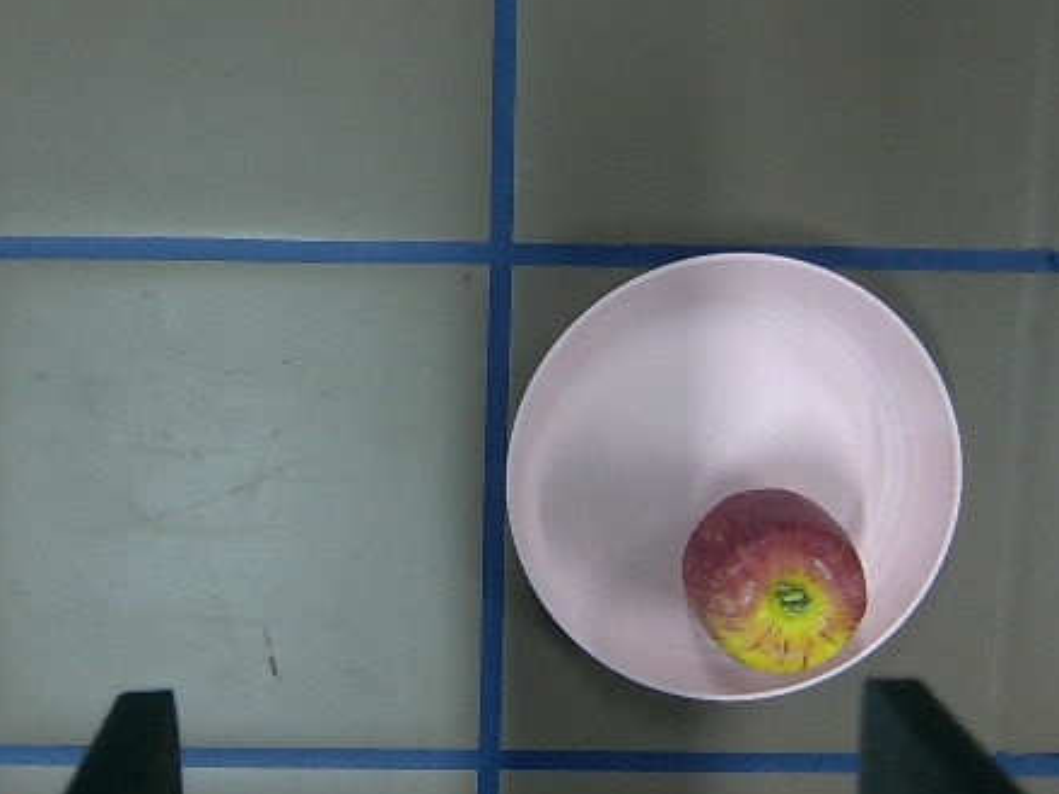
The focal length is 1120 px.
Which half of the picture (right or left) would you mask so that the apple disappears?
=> Right.
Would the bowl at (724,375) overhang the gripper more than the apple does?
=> Yes.
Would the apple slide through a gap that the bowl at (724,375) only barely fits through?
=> Yes.
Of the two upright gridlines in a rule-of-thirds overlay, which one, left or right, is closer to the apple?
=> Right.
